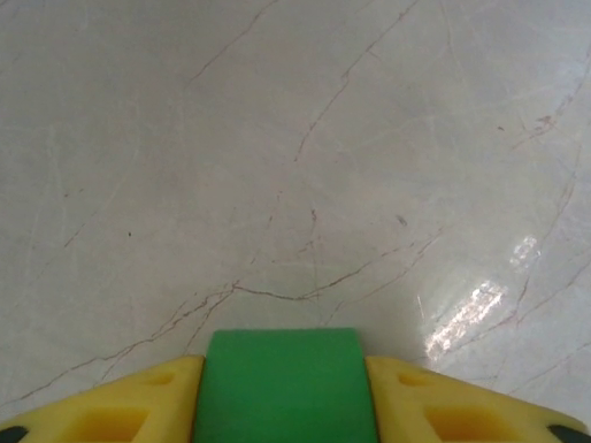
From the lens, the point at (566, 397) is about 4 in away.
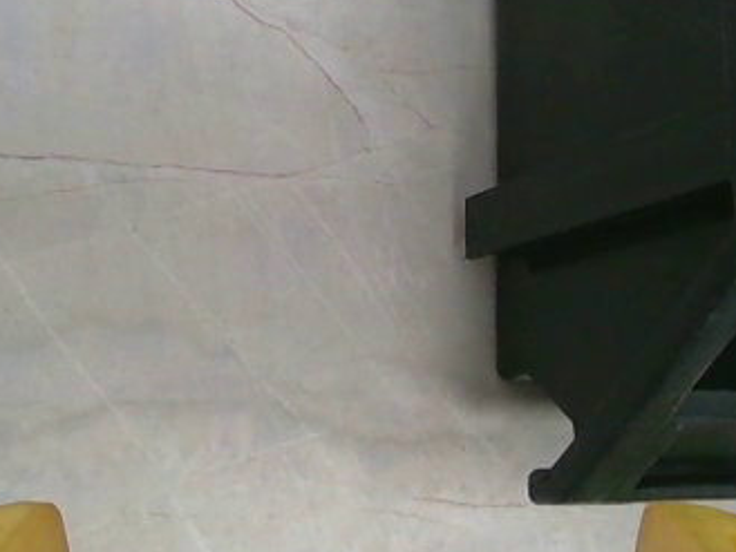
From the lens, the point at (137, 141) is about 6 in away.
